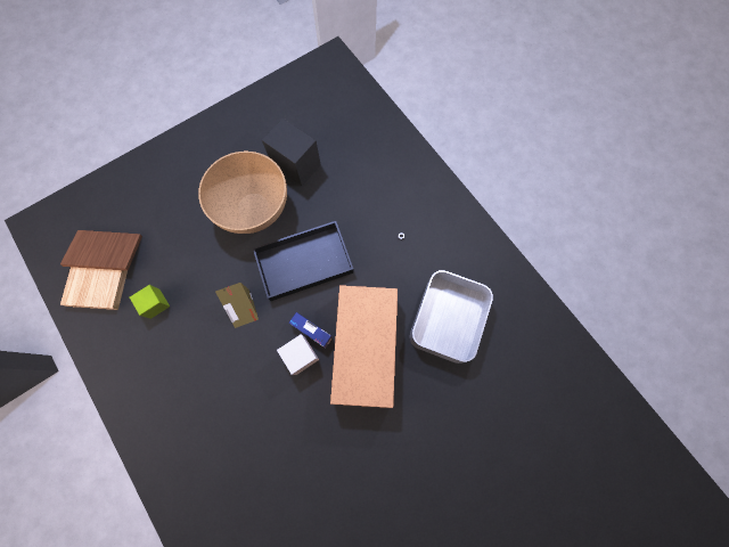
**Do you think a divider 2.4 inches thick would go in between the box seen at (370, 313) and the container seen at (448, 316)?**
nope

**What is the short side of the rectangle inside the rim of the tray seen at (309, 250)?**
about 4.3 inches

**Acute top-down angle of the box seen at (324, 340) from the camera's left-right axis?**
about 34°

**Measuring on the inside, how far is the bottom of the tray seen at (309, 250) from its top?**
about 1.1 inches

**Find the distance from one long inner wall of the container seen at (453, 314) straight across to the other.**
about 4.9 inches

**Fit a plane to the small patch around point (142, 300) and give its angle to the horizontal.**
about 0°

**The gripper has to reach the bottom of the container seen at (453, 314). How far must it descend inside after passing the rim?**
about 2.0 inches

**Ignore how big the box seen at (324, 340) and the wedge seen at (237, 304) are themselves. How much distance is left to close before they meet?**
about 2.8 inches

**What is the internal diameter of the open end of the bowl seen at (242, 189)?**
about 6.8 inches

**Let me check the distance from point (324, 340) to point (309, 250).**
about 8.1 inches

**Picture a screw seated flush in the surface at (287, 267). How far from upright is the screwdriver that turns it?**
about 0°

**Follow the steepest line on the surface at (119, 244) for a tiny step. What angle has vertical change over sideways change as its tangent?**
about 14°

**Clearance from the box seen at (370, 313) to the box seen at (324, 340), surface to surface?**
about 0.5 inches

